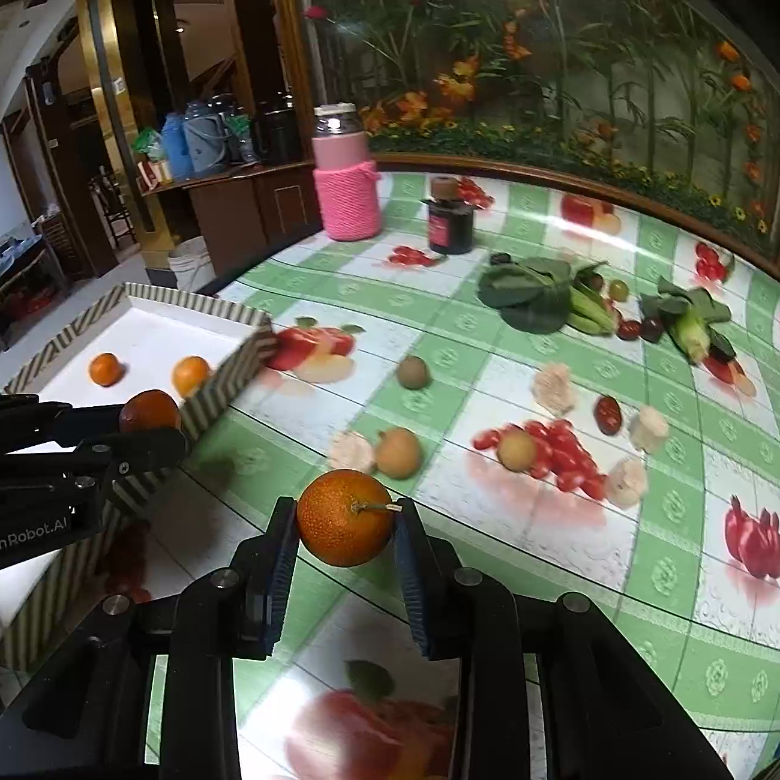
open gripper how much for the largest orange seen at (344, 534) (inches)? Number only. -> 1.1
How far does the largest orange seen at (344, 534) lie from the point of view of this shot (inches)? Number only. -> 4.0
